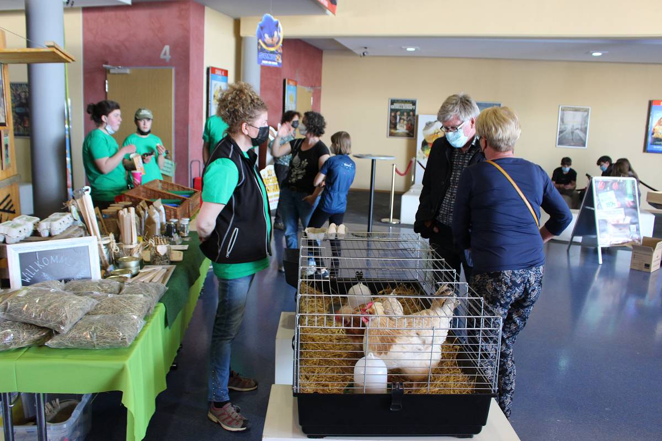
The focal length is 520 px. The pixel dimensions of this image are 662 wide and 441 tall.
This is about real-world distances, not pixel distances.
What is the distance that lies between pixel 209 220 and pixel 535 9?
618 cm

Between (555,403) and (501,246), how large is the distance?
1407mm

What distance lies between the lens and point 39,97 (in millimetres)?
4941

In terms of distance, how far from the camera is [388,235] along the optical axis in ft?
8.63

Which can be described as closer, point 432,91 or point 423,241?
point 423,241

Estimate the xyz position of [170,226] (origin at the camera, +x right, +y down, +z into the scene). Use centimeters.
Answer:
(-99, 4, 322)

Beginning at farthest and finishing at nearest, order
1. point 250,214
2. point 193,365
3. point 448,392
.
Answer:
point 193,365 > point 250,214 > point 448,392

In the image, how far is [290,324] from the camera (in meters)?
2.42

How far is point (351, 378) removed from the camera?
1.45 m

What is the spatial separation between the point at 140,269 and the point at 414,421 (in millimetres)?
1787

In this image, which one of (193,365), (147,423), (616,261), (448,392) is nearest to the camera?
(448,392)

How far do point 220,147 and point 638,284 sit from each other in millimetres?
5043

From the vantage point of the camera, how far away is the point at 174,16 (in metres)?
6.66

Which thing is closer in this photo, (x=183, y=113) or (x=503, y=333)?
(x=503, y=333)

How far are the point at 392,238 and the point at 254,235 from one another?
24.8 inches

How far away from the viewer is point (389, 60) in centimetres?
1177

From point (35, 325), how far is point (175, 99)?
18.1 ft

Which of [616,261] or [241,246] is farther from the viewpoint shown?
[616,261]

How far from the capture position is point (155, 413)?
8.76 ft

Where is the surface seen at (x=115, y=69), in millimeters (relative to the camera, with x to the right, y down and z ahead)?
(-2881, -2013, 6957)

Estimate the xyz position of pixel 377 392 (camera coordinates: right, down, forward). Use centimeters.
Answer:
(12, 46, 138)

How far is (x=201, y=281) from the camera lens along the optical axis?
11.0 feet

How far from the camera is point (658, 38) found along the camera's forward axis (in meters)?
6.75
